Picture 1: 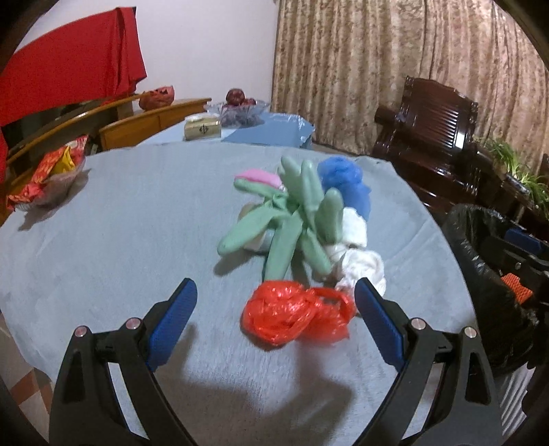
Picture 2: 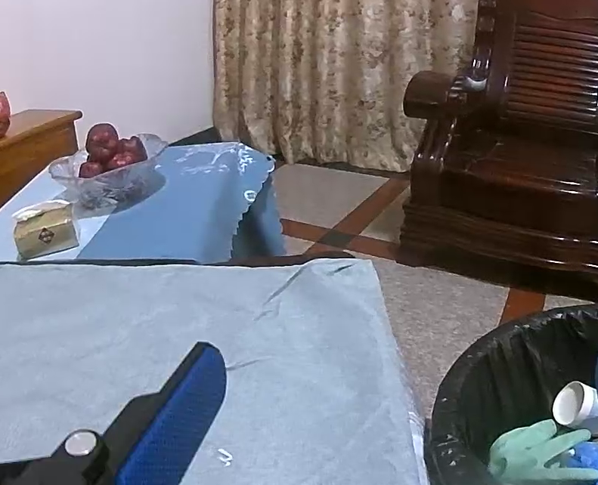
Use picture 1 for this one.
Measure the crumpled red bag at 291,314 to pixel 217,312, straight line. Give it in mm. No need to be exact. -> 73
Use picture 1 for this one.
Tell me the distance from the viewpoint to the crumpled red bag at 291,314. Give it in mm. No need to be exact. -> 141
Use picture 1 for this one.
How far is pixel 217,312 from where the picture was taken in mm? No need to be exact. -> 173
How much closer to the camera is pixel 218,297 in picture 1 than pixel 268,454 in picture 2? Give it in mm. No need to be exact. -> 180
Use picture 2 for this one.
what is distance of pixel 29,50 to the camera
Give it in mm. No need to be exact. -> 1575
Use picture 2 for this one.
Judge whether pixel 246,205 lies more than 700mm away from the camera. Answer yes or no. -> Yes
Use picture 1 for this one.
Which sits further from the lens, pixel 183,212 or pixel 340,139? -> pixel 340,139
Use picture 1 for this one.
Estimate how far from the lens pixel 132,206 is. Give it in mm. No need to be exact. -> 301
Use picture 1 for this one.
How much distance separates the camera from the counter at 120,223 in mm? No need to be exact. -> 264
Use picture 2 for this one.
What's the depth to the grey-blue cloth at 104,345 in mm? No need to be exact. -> 507
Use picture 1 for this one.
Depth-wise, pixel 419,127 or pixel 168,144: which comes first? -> pixel 168,144
